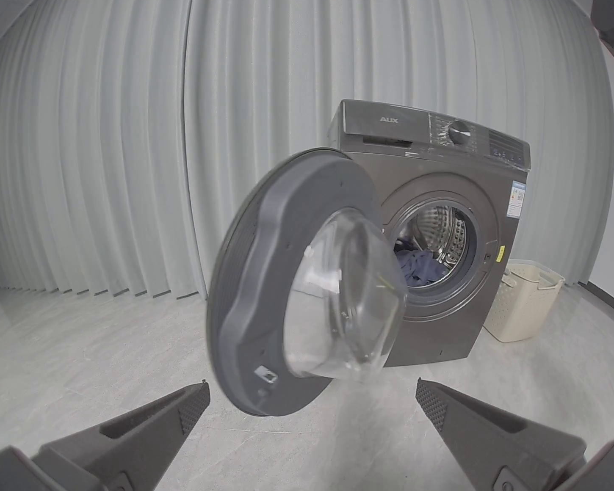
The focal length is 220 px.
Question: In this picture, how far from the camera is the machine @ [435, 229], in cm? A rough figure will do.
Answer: ~86 centimetres

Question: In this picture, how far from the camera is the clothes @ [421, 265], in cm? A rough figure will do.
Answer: ~74 centimetres

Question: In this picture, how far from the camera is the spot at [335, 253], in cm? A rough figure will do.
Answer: ~26 centimetres

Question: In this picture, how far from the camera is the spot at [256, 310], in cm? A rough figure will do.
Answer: ~20 centimetres

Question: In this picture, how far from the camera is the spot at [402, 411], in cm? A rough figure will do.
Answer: ~54 centimetres

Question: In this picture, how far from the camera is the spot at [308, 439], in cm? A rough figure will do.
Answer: ~47 centimetres

